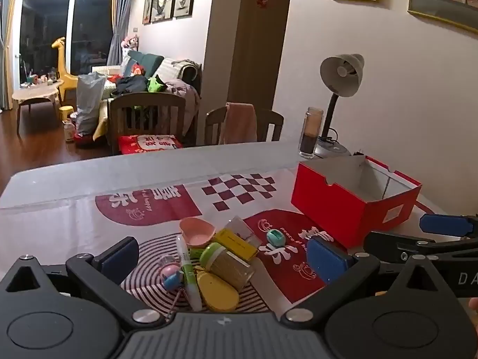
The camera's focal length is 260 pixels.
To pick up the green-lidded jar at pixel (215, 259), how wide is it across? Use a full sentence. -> The estimated width of the green-lidded jar at pixel (215, 259) is 4.1 cm.
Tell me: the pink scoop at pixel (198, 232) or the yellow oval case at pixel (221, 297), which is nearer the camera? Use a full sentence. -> Between the pink scoop at pixel (198, 232) and the yellow oval case at pixel (221, 297), the one that comes first in depth is the yellow oval case.
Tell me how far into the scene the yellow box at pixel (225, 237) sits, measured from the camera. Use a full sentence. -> From the viewpoint of this photo, the yellow box at pixel (225, 237) is 42.1 cm away.
